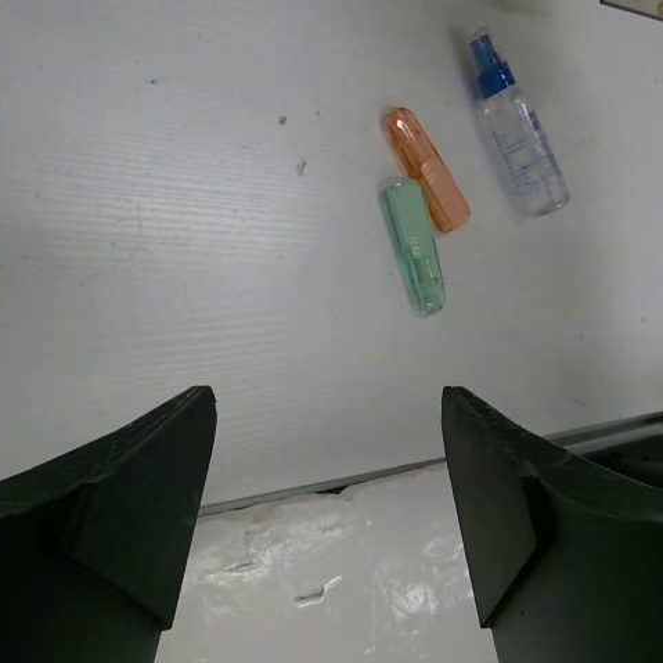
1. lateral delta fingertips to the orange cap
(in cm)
5.5 cm to the right.
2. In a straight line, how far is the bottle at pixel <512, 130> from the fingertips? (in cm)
Approx. 29.8 cm.
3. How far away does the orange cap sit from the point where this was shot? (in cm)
Approx. 34.0 cm.
